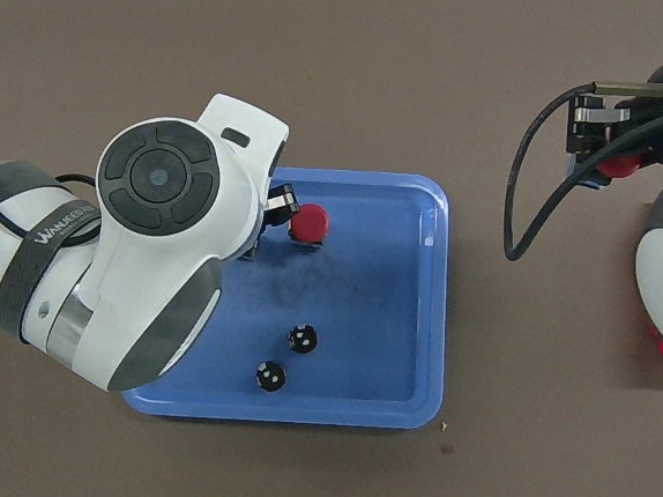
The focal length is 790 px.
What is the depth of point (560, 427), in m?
0.838
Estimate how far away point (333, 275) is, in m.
0.850
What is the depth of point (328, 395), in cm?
83.6
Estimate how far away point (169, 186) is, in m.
0.446
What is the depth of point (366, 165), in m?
0.869
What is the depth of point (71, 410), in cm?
84.1
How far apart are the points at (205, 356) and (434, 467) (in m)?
0.269
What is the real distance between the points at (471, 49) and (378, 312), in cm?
31.1
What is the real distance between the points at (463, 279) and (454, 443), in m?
0.174
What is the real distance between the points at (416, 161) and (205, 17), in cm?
28.5
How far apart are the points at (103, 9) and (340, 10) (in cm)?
26.5
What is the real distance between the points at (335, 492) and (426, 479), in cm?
9.7
